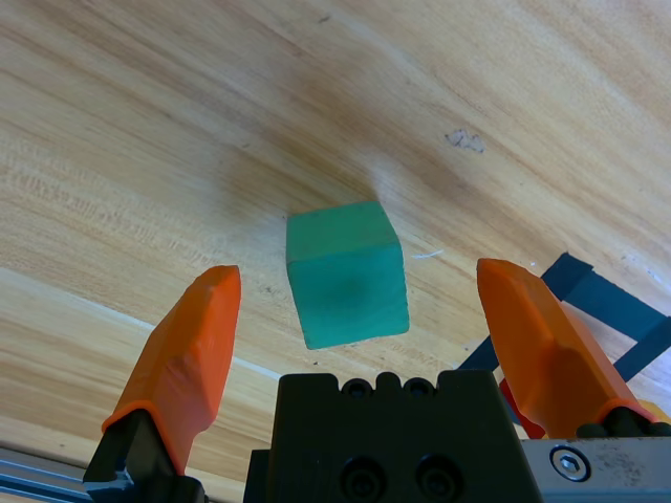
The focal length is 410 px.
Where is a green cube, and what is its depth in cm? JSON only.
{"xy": [343, 250], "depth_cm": 14.2}
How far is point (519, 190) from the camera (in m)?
0.179
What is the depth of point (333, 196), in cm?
17.3
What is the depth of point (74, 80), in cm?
14.4
